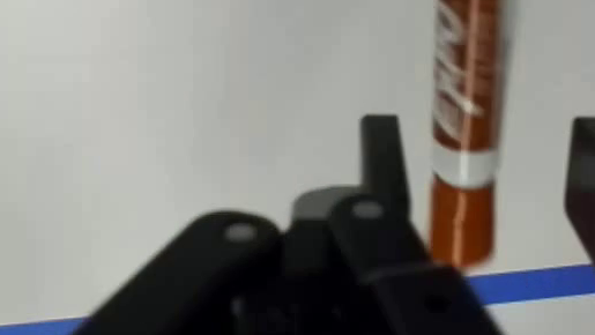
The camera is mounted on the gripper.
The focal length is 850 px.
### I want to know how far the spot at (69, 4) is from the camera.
approximately 208mm

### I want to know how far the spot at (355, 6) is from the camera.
approximately 217mm

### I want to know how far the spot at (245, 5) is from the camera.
approximately 214mm

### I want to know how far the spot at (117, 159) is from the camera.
approximately 255mm

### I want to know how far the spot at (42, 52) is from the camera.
approximately 220mm

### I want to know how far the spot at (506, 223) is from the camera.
approximately 304mm

